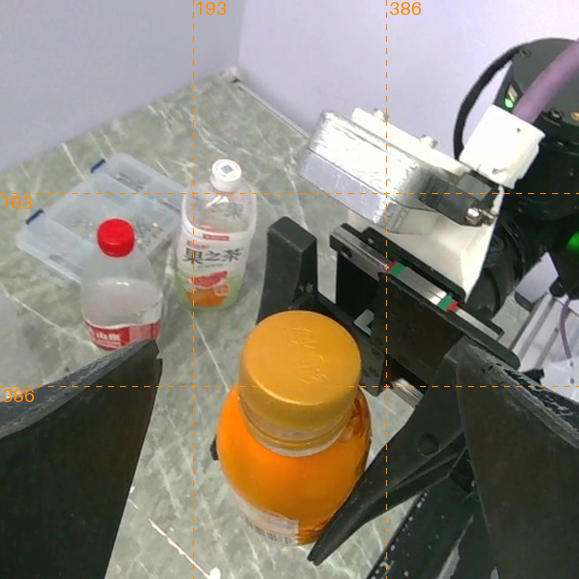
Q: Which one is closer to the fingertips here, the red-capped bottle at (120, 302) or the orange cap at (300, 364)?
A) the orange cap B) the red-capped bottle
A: A) the orange cap
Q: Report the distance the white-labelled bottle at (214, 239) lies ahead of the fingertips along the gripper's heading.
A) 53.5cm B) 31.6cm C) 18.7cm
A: B) 31.6cm
